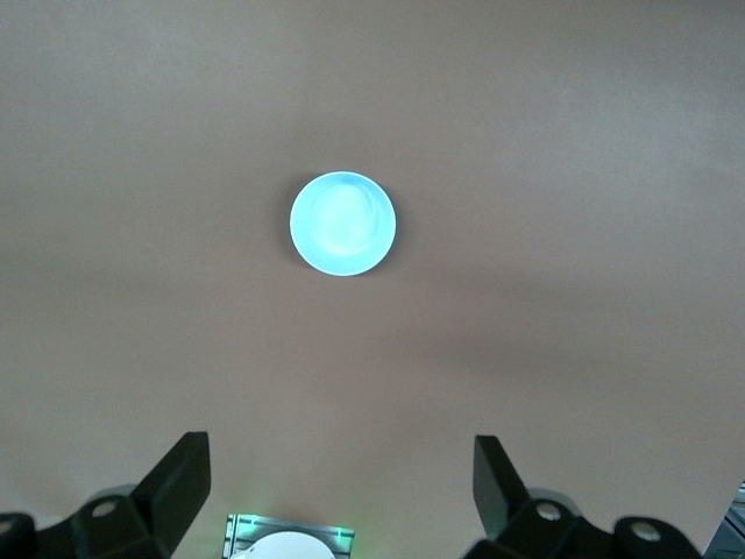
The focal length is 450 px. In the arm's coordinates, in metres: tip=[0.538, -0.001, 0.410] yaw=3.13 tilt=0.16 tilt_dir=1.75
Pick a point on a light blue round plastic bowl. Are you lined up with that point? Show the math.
Light blue round plastic bowl: pixel (342, 216)
Spot straight below the gripper: (353, 240)
Offset right in the picture: about -0.012 m
Offset up in the picture: about 0.031 m
Picture right, in the arm's axes = (cos(yaw), sin(yaw)) = (cos(3.13), sin(3.13)) = (-1.000, 0.012)
Picture up, in the arm's axes = (-sin(yaw), cos(yaw)) = (-0.012, -1.000)
Move = offset right * picture right + offset up * picture up = -0.012 * (-1.000, 0.012) + 0.031 * (-0.012, -1.000) = (0.012, -0.031) m
Target = tip + move = (0.538, -0.001) + (0.012, -0.031) = (0.550, -0.032) m
Distance to move = sqrt(0.012^2 + (-0.031)^2) = 0.033 m
Lined up (within 0.02 m)? 0.033 >= 0.02, so no
